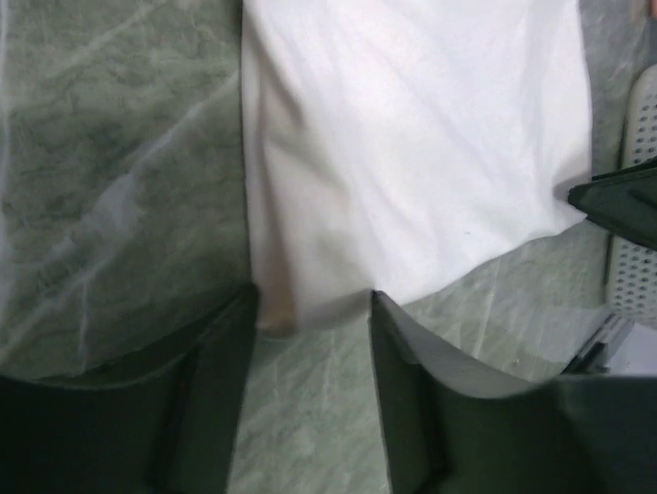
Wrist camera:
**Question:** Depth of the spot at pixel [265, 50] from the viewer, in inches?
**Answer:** Approximately 5.1 inches

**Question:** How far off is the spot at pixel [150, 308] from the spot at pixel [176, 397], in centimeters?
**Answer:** Approximately 6.2 centimeters

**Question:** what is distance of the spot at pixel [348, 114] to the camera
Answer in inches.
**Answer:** Approximately 6.0 inches

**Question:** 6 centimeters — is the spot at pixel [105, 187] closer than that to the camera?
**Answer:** No

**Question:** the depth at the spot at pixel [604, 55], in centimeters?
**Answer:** Approximately 37.2 centimeters

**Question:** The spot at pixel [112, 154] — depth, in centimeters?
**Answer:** Approximately 11.4 centimeters

